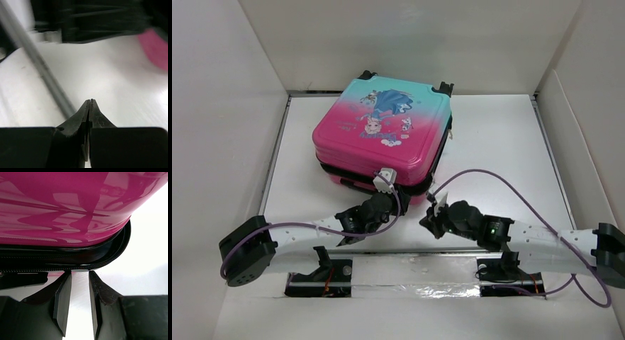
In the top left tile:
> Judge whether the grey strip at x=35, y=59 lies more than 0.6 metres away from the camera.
no
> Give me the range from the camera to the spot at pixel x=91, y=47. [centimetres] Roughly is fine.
27 centimetres
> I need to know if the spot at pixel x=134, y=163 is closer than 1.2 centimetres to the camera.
no
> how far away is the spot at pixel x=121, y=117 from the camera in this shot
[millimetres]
226 millimetres
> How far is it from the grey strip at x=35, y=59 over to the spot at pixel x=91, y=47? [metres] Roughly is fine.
0.12 metres
